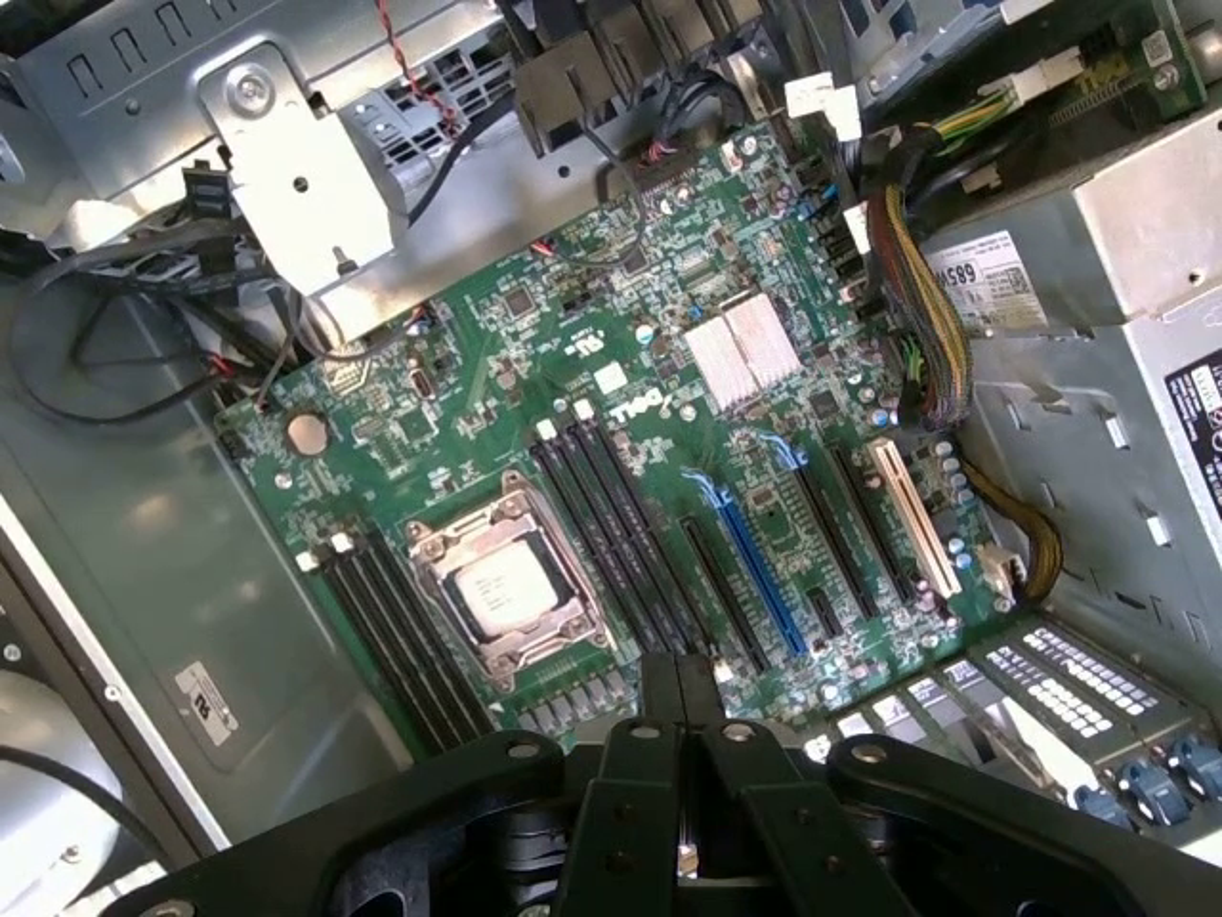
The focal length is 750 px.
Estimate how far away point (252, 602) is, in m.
0.34
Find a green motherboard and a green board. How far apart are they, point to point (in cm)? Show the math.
Green motherboard: pixel (600, 467), depth ≈ 37.2 cm
Green board: pixel (541, 339), depth ≈ 36.6 cm
Offset across the image ≈ 6.8 cm
Depth offset = 37.2 − 36.6 = 0.6 cm
Distance = √(offset across the image² + depth offset²) = √(6.8² + 0.6²) = 6.8 cm
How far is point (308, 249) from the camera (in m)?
0.28
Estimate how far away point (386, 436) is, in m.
0.37
